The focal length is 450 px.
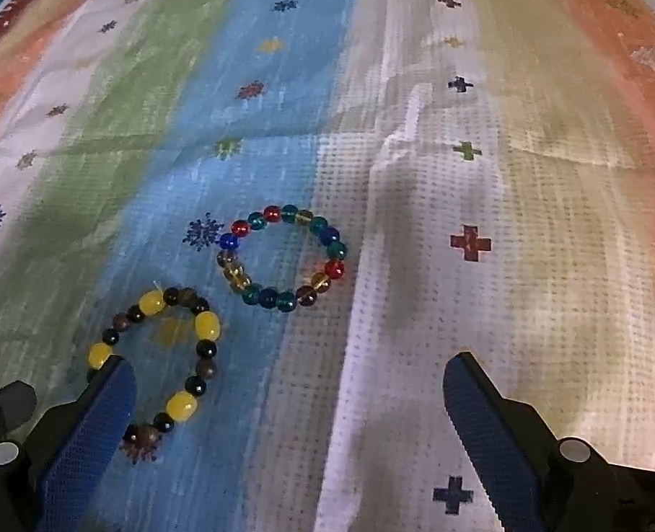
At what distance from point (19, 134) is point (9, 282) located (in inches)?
6.46

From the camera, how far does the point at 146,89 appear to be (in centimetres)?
31.0

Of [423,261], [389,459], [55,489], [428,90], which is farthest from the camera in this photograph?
[428,90]

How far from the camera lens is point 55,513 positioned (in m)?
0.063

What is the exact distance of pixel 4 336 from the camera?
0.216m

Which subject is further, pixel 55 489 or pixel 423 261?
pixel 423 261

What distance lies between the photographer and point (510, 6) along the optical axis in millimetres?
302

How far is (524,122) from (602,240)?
3.38 inches

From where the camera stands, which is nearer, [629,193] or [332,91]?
[629,193]

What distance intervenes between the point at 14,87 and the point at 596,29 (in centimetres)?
56.7

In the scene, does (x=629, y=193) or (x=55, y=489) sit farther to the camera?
(x=629, y=193)

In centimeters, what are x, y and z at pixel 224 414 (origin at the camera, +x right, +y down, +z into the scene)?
(-4.5, 6.6, 18.7)

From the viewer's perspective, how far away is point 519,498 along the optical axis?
7.4 cm

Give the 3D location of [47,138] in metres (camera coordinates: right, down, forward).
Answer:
(-0.231, -0.105, 0.303)

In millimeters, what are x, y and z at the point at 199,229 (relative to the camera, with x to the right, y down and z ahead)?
(-71, -20, 238)

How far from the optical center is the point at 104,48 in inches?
13.89

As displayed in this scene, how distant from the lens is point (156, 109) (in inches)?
11.63

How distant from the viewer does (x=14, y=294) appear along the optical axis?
231mm

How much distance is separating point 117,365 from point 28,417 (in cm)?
7.7

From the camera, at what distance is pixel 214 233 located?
23.6cm

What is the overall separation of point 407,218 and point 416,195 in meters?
0.015

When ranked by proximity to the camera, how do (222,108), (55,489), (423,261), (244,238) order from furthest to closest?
(222,108) → (244,238) → (423,261) → (55,489)

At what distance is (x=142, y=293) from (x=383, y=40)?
238 millimetres
